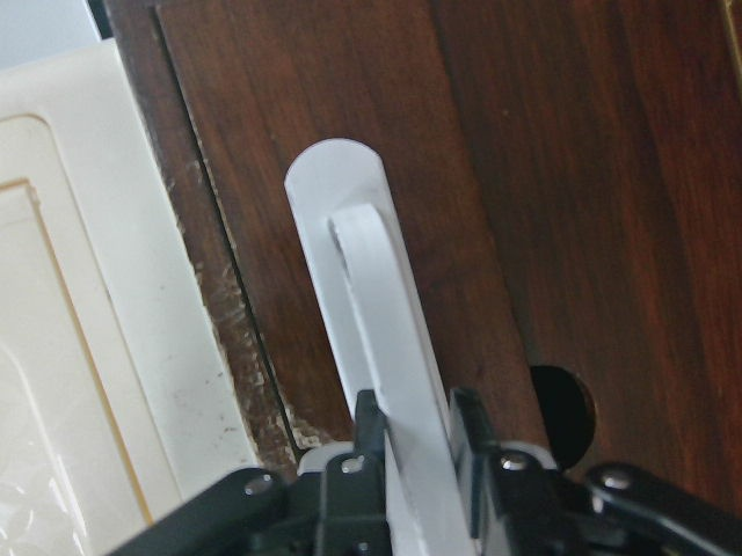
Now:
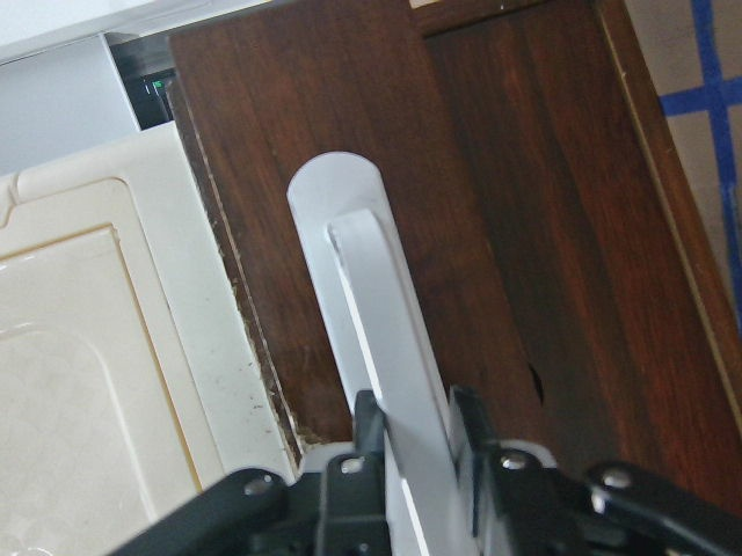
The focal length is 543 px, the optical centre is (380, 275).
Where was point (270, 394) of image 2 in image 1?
[247, 413]
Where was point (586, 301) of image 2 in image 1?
[656, 304]
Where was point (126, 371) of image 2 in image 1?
[53, 381]
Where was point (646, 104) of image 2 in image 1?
out of view
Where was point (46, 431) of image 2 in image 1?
out of view
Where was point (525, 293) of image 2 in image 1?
[582, 292]
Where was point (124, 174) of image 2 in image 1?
[44, 110]
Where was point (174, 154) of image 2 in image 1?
[115, 85]
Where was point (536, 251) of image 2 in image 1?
[599, 238]
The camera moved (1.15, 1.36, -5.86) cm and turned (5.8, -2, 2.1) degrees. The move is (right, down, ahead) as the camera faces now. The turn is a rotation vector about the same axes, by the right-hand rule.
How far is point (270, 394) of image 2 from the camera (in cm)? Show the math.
Match in image 1: (247, 413)
Lens distortion: small
Without the rotation = (247, 413) rotated by (-5.8, 2, -2.1) degrees = (269, 477)
Parallax in y = 477 − 394 = 83 px
Pixels from centre = 477 − 275 = 202 px
Depth = (focal length × move down − pixels from centre × move ahead) / parallax = (543 × 1.36 − 202 × (-5.86)) / 83 = (738.48 − (-1183.72)) / 83 = 1922.2 / 83 = 23.2 cm
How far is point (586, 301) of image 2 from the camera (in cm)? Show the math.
Match in image 1: (656, 304)
Lens distortion: small
Without the rotation = (656, 304) rotated by (-5.8, 2, -2.1) degrees = (685, 350)
Parallax in x = 685 − 586 = 99 px
Pixels from centre = 685 − 380 = 305 px
Depth = (focal length × move right − pixels from centre × move ahead) / parallax = (543 × 1.15 − 305 × (-5.86)) / 99 = (624.45 − (-1787.3)) / 99 = 2411.75 / 99 = 24.4 cm
